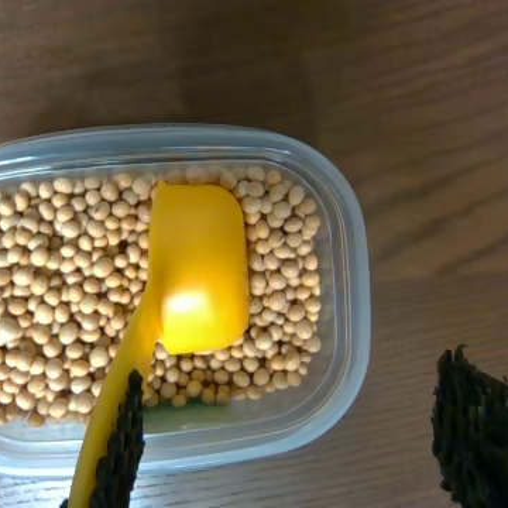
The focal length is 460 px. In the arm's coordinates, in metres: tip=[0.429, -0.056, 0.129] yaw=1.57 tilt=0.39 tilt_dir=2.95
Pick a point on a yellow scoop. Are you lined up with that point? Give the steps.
Yellow scoop: pixel (192, 308)
Spot straight below the gripper: (180, 345)
Offset right in the image ≈ 0.003 m
Offset up in the image ≈ 0.014 m
Image right, in the arm's axes = (cos(yaw), sin(yaw)) = (cos(1.57), sin(1.57)) = (0.001, 1.000)
Image up, in the arm's axes = (-sin(yaw), cos(yaw)) = (-1.000, 0.001)
Move = offset right × image right + offset up × image up = 0.003 × (0.001, 1.000) + 0.014 × (-1.000, 0.001) = (-0.014, 0.003) m
Target = tip + move = (0.429, -0.056) + (-0.014, 0.003) = (0.415, -0.053) m
Distance to move = √((-0.014)² + 0.003²) = 0.014 m
Lined up (within 0.02 m)? 0.014 < 0.02, so yes
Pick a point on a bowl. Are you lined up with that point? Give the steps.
Bowl: pixel (202, 436)
Spot straight below the gripper: (180, 345)
Offset right in the image ≈ 0.008 m
Offset up in the image ≈ -0.037 m
Image right, in the arm's axes = (cos(yaw), sin(yaw)) = (cos(1.57), sin(1.57)) = (0.001, 1.000)
Image up, in the arm's axes = (-sin(yaw), cos(yaw)) = (-1.000, 0.001)
Move = offset right × image right + offset up × image up = 0.008 × (0.001, 1.000) + (-0.037) × (-1.000, 0.001) = (0.037, 0.008) m
Target = tip + move = (0.429, -0.056) + (0.037, 0.008) = (0.466, -0.048) m
Distance to move = √(0.037² + 0.008²) = 0.038 m
Lined up (within 0.02 m)? 0.038 ≥ 0.02, so no
